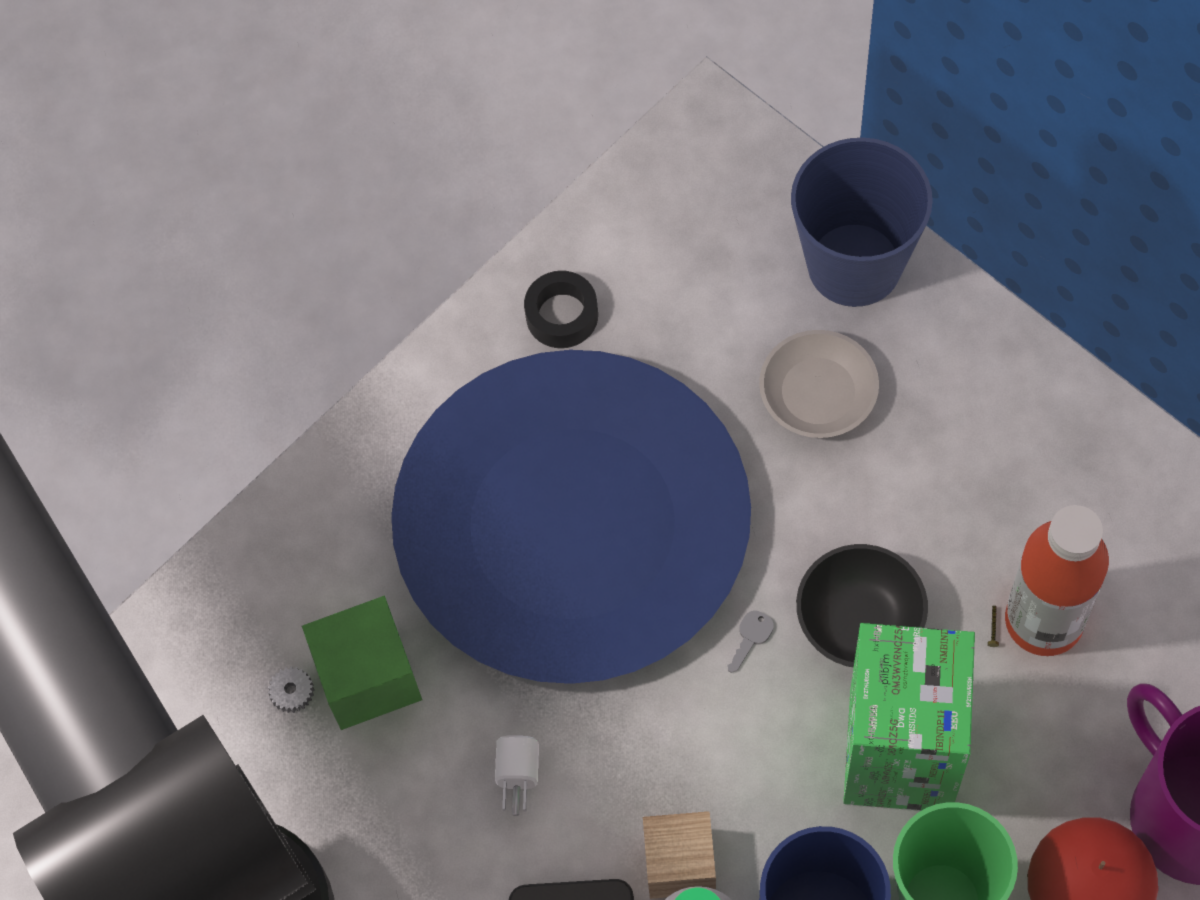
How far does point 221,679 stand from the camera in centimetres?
156.8

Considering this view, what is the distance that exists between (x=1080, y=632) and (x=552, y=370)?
0.383 meters

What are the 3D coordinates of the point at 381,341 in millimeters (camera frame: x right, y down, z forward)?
(-234, -116, 2625)

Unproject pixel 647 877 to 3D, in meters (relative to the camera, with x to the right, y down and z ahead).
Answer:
(0.029, 0.262, 1.504)

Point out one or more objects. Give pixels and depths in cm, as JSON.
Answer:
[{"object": "plate", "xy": [571, 516], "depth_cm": 159.8}, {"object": "cube", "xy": [361, 663], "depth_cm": 151.0}]

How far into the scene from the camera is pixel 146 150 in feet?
8.971

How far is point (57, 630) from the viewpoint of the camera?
1.061m

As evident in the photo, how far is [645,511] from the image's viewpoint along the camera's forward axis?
1597mm

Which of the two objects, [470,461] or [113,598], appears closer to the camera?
[470,461]

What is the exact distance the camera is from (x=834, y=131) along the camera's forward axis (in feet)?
8.870

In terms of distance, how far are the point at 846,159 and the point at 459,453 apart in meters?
0.320

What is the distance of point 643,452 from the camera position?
1.613m

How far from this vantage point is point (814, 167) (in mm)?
1604

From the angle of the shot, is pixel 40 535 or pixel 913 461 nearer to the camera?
pixel 40 535

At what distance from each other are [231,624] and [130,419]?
1.062m

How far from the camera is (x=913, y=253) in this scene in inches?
65.68

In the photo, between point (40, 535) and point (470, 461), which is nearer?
point (40, 535)

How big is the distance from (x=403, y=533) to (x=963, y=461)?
14.51 inches
